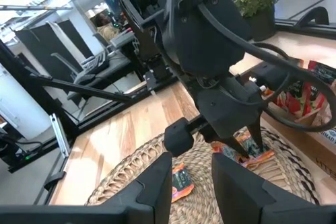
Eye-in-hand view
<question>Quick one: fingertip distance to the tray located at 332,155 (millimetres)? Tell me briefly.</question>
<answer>Approximately 183mm.</answer>
